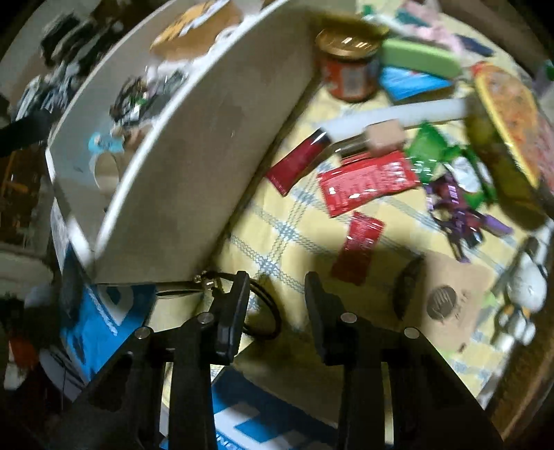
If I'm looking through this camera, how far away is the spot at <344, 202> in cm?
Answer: 14.6cm.
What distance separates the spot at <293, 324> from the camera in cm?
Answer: 13.7cm.
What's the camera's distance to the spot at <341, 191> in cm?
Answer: 14.8cm.
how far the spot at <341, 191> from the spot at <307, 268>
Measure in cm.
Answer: 6.0cm.
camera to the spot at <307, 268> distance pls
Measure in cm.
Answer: 14.5cm.
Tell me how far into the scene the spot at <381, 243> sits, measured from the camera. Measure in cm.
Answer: 13.7cm.
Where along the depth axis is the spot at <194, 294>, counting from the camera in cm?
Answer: 15.2cm.
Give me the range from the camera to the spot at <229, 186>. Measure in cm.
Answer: 14.6cm.
